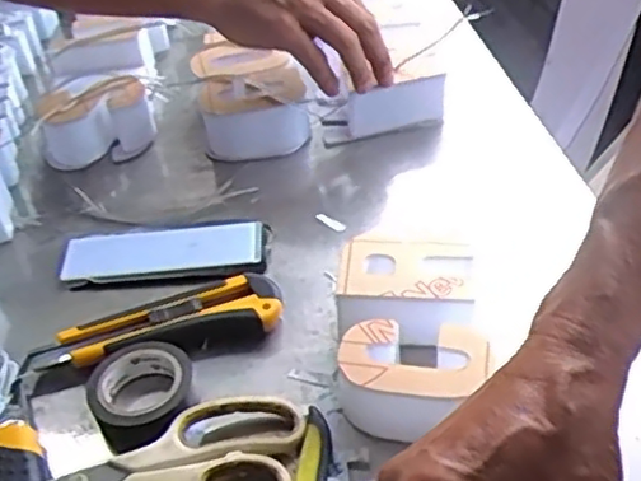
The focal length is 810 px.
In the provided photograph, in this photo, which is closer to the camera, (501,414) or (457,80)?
(501,414)

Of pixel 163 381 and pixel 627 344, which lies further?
pixel 163 381

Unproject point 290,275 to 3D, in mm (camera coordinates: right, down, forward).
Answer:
(-20, 24, 552)

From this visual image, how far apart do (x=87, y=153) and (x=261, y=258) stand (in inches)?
7.94

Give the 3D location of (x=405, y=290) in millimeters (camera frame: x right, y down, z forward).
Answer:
(49, 29, 473)

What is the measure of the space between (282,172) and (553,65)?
1412 mm

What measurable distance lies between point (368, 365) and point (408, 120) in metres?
0.30

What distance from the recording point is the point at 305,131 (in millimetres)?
661

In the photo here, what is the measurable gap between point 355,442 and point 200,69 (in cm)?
36.7

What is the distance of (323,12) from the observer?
2.010ft

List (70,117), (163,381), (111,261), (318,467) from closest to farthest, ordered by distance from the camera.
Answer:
(318,467) → (163,381) → (111,261) → (70,117)

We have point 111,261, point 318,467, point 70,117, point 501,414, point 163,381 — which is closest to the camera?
point 501,414

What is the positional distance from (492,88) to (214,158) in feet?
0.79

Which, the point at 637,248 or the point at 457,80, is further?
the point at 457,80

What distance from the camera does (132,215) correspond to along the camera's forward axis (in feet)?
2.04

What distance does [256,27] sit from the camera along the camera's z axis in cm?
60.7

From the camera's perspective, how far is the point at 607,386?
290mm

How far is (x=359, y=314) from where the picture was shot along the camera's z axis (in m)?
0.49

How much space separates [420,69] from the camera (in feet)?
2.14

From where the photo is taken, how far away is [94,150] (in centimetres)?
66.8

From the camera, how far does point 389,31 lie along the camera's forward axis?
2.366 ft

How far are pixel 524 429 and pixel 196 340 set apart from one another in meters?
0.27

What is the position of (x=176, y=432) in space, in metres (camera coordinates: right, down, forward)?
(-0.078, 0.103, 0.440)
